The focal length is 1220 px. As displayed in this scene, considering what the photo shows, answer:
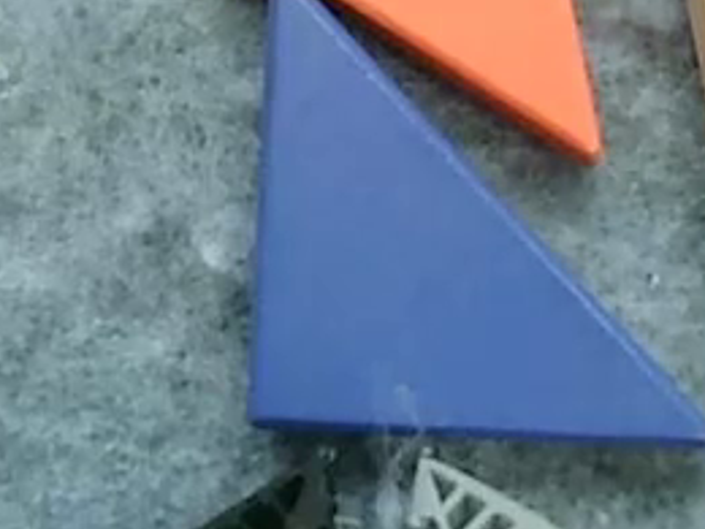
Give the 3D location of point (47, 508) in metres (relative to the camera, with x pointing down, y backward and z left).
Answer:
(0.027, -0.134, 0.033)

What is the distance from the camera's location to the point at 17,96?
0.453 ft

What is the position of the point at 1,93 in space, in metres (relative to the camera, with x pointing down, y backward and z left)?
(-0.019, -0.138, 0.039)

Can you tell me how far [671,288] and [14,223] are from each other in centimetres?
7.2

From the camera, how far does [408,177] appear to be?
12.4cm

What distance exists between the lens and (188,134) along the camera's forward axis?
0.446ft

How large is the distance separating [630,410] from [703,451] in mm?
13

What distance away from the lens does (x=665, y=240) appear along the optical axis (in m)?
0.130

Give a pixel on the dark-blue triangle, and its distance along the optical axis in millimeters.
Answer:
(399, 291), 123 millimeters

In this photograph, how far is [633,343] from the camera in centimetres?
12.1

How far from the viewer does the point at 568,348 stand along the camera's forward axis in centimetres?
12.1

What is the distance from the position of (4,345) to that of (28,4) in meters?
0.038

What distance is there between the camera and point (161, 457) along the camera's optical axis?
133 mm

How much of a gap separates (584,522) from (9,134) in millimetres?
76

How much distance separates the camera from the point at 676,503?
12.7 cm
